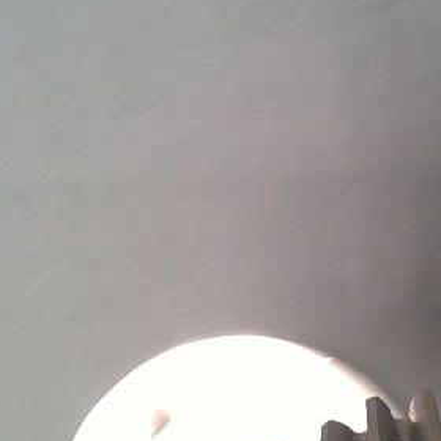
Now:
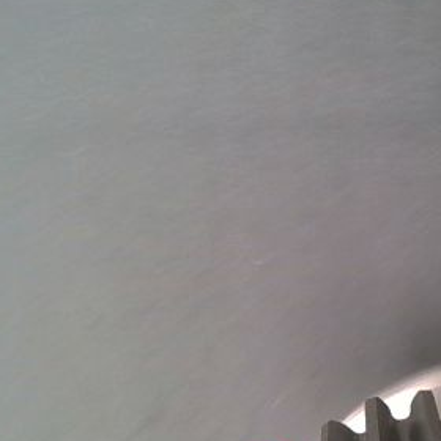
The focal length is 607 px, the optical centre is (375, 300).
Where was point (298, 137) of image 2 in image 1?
[43, 204]
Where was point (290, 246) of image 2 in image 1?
[46, 279]
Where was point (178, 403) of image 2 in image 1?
out of view
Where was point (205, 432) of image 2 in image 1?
out of view
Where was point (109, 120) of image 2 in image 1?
out of view
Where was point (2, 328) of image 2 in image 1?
out of view
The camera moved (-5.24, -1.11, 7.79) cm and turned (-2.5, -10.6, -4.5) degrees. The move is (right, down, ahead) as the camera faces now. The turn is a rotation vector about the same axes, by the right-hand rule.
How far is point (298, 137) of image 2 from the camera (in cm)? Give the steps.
Match in image 1: (43, 204)
Lens distortion: small
With the camera's turn undone = (43, 204) rotated by (2.5, 10.6, 4.5) degrees = (183, 165)
Parallax in x = 183 − 298 = -115 px
Pixels from centre = 183 − 375 = -192 px
Depth = (focal length × move right − pixels from centre × move ahead) ÷ parallax = (607 × (-5.24) − (-192) × 7.79) ÷ (-115) = (-3180.68 − (-1495.68)) ÷ (-115) = -1685 ÷ (-115) = 14.7 cm
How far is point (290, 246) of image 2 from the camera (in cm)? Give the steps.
Match in image 1: (46, 279)
Lens distortion: small
With the camera's turn undone = (46, 279) rotated by (2.5, 10.6, 4.5) degrees = (182, 235)
Parallax in x = 182 − 290 = -108 px
Pixels from centre = 182 − 375 = -193 px
Depth = (focal length × move right − pixels from centre × move ahead) ÷ parallax = (607 × (-5.24) − (-193) × 7.79) ÷ (-108) = (-3180.68 − (-1503.47)) ÷ (-108) = -1677.21 ÷ (-108) = 15.5 cm
